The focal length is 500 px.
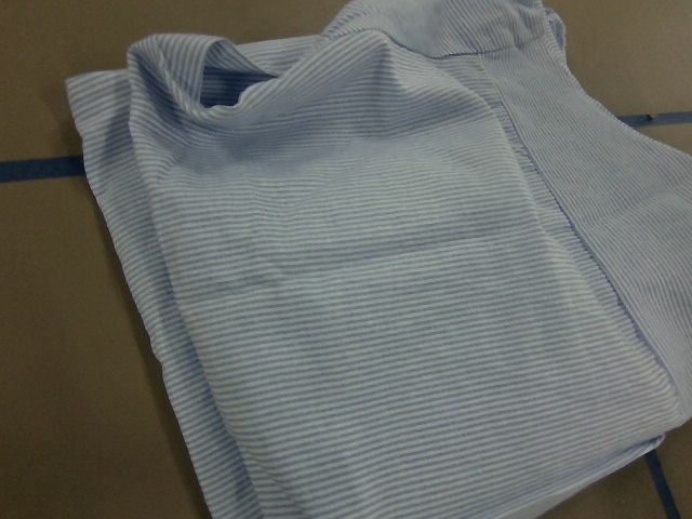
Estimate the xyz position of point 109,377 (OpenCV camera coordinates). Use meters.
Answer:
(-0.097, 0.048, 0.207)

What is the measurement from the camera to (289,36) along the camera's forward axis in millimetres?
292

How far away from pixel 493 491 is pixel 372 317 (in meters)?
0.089

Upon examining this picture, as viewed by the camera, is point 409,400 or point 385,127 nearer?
point 409,400

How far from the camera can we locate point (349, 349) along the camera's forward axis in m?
0.207

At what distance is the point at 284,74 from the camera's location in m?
0.219

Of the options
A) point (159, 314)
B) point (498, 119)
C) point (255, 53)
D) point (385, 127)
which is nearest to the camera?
point (159, 314)

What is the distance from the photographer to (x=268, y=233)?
0.210 meters

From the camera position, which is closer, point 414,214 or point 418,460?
point 418,460

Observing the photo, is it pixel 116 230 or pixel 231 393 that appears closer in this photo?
pixel 231 393

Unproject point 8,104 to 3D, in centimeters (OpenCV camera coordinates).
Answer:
(-15.4, -7.2, 22.7)

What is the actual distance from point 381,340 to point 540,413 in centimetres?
8.3

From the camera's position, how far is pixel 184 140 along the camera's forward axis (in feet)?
0.720

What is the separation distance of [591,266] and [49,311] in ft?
0.880

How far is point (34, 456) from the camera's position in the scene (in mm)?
190

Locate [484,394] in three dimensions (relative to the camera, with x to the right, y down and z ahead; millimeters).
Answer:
(61, 58, 222)

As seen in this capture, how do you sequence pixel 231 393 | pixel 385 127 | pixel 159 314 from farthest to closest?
pixel 385 127 > pixel 159 314 > pixel 231 393

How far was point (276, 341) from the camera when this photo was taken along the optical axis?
0.199m

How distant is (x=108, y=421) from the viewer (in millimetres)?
202

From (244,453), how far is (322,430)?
0.032m

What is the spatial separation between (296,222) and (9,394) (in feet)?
0.429

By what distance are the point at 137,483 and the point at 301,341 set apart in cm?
8.6

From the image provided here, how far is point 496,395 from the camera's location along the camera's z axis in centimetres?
22.4
